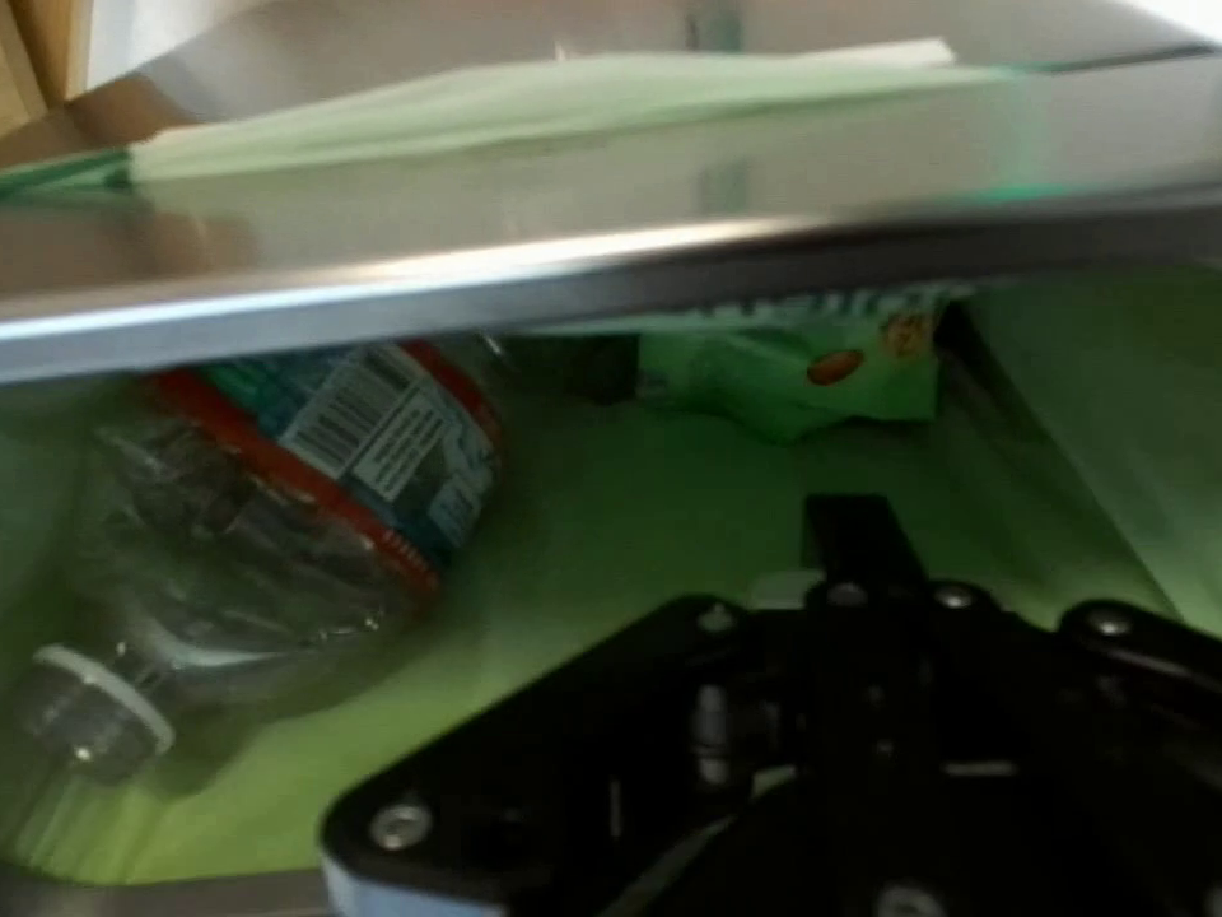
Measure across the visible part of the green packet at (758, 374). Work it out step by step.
Actual size ≈ 8.1 cm
Opposite edges: (638, 393), (931, 348)
Size in pixels = √((931 - 638)² + (393 - 348)²) = 296 px
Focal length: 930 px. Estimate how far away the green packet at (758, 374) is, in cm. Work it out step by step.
Depth = focal length · actual size / size in pixels = 930 · 8.1 / 296 = 25.4 cm
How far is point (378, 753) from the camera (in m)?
0.17
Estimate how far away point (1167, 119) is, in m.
0.10
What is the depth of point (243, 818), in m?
0.16
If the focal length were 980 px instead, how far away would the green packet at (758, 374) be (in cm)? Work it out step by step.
Depth = focal length · actual size / size in pixels = 980 · 8.1 / 296 = 26.8 cm
